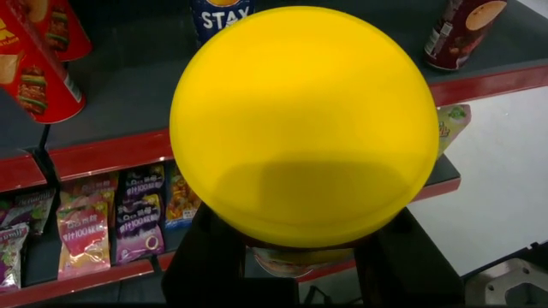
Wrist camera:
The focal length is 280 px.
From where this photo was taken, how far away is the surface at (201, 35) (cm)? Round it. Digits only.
30

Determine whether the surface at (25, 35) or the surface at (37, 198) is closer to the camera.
surface at (25, 35)

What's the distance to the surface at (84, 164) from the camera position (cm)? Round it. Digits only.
34

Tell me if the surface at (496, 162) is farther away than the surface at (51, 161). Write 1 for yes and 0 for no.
1

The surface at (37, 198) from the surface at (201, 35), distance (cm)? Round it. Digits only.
72

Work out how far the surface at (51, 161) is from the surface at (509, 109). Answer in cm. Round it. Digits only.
232

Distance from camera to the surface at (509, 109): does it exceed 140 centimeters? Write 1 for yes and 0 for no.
1

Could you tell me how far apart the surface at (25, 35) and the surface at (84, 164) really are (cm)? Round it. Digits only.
15

